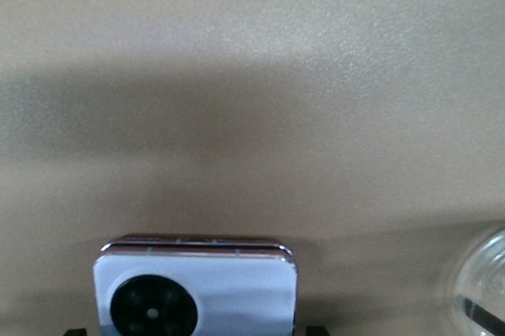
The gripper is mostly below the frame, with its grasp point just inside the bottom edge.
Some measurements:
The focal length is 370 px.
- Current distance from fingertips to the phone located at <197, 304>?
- Around 1.2 inches.
